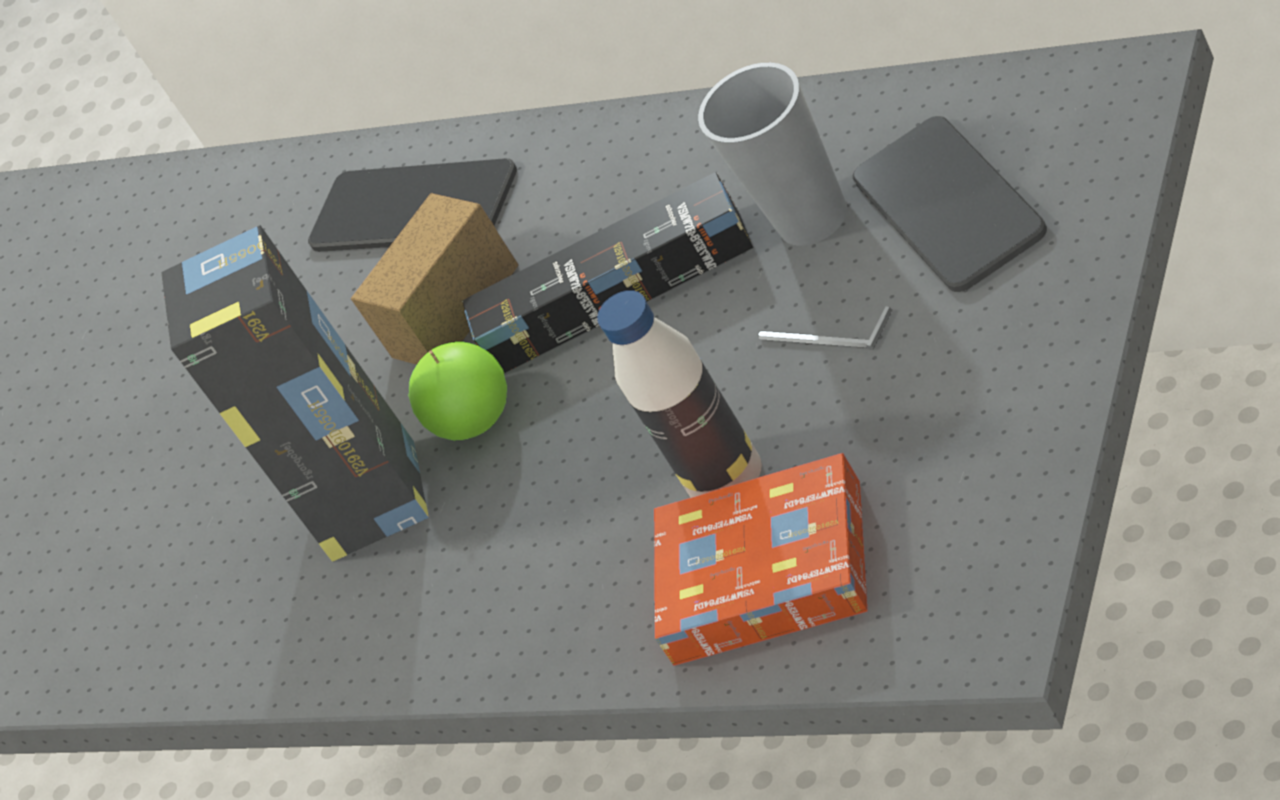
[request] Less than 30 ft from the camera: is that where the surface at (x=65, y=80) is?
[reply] Yes
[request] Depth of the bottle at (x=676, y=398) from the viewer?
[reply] About 6.8 ft
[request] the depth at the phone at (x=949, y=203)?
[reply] About 7.3 ft
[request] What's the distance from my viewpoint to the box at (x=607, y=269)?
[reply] About 7.5 ft
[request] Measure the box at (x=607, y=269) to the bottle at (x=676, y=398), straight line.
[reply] About 0.7 ft
